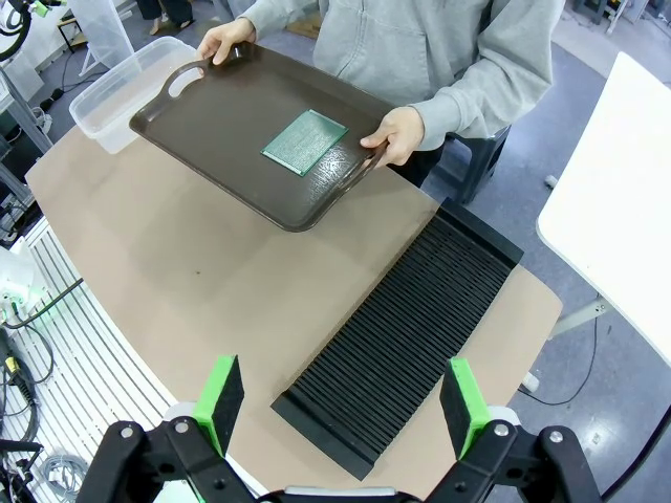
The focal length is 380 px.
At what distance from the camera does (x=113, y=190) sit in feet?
2.41

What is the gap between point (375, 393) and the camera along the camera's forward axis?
0.57m

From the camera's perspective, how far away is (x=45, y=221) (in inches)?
33.69

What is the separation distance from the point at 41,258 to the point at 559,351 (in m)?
1.98

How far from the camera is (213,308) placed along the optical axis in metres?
0.64

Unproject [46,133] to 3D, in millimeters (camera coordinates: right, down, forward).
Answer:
(-1890, -819, 1860)

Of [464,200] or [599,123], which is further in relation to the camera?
[464,200]

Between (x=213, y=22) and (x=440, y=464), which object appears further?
(x=213, y=22)

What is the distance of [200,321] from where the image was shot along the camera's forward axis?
631 millimetres

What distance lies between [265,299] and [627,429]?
6.033 feet

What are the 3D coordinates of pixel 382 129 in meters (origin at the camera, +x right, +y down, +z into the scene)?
(0.069, -0.194, 0.541)

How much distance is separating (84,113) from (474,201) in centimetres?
167.2

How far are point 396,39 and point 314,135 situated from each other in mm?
247

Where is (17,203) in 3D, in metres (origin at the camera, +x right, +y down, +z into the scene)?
(-1.768, -0.306, 1.549)

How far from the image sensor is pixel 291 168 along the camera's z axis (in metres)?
0.55

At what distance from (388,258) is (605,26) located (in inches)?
165.23

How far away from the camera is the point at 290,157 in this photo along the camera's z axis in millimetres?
559

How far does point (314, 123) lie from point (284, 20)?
0.28 m

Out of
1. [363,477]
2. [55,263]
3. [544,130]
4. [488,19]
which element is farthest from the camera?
[544,130]

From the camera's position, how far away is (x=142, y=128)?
1.840 feet

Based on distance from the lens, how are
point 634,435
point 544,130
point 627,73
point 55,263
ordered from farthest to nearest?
1. point 544,130
2. point 634,435
3. point 627,73
4. point 55,263

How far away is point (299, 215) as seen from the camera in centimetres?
51.3

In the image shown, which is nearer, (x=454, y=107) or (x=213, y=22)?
(x=454, y=107)
